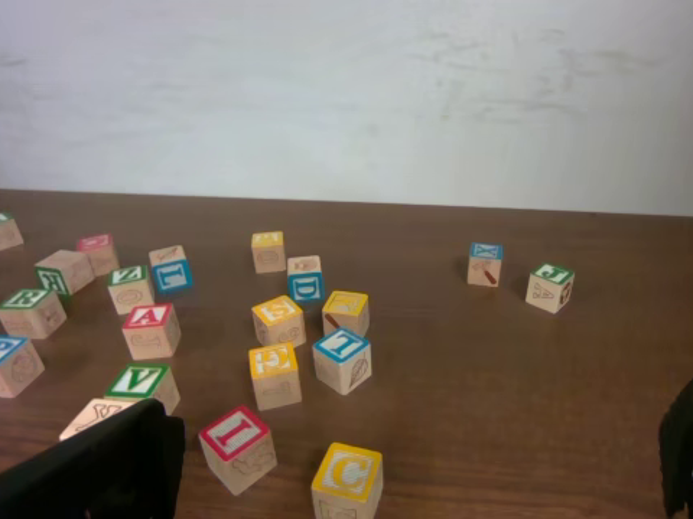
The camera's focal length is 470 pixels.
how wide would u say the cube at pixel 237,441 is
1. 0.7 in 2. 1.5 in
2.
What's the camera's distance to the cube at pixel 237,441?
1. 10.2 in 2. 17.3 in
1.
